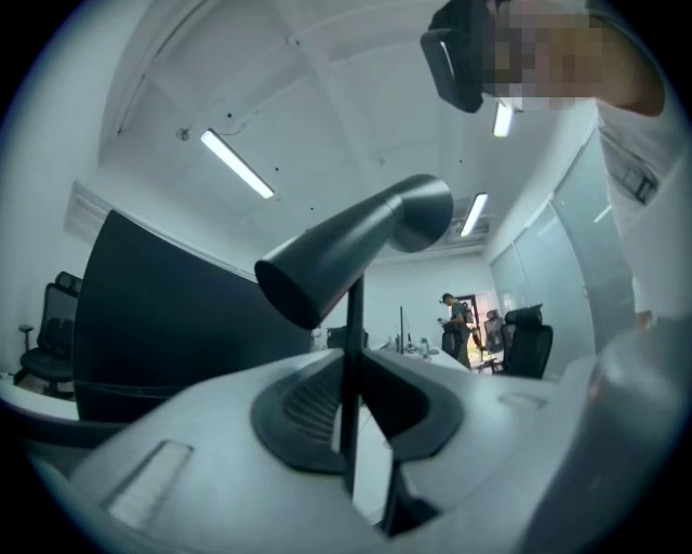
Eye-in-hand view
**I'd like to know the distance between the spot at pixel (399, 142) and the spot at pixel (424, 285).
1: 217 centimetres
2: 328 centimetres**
2

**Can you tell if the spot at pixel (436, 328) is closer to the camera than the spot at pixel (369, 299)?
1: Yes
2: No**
1

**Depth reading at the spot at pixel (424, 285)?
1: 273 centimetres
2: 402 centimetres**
2

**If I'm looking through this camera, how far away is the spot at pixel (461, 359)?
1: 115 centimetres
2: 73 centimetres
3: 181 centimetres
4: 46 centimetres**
3

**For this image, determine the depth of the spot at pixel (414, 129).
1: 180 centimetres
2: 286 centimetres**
1

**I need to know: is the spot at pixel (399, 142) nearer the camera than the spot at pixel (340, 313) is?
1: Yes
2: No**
1

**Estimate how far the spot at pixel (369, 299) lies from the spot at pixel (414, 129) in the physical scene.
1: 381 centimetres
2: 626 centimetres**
1

